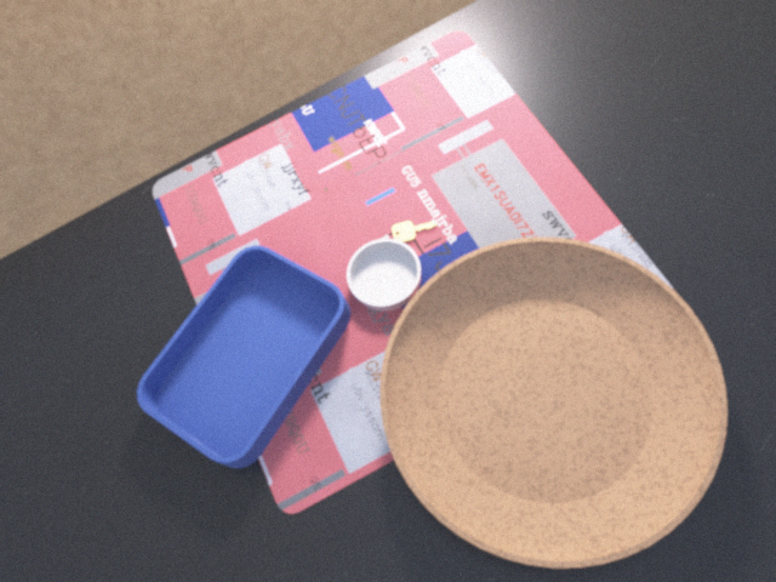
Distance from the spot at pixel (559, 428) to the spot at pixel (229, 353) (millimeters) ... 309
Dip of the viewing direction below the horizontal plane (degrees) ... 65
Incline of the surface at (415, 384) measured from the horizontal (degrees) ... 30
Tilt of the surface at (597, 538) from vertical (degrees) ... 54
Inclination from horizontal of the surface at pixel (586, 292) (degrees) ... 27
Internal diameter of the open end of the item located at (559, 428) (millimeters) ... 265
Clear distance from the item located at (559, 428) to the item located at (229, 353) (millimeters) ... 52
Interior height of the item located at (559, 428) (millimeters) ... 31
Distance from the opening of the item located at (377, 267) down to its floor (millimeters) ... 13
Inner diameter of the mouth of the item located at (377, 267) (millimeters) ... 65
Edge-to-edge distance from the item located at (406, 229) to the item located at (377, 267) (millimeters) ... 5
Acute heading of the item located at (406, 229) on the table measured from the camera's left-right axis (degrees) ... 11
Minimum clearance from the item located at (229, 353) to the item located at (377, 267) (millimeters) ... 9
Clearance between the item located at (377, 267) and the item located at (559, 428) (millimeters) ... 18
